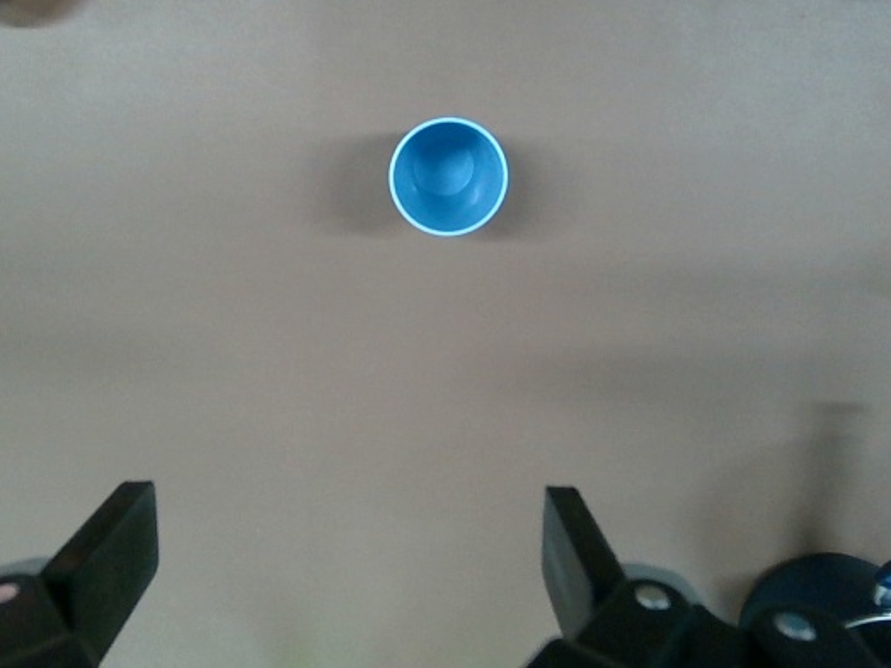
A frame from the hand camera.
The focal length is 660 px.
1. If I want the fingers aimed exactly at the sky-blue cup at (450, 169), how do I shift them without going forward?
Needs 2.2 inches to the right and 3.6 inches up to point at the sky-blue cup at (450, 169).
2. how far is the sky-blue cup at (450, 169) in front of gripper along the direction its pointing
Around 15.3 inches forward.
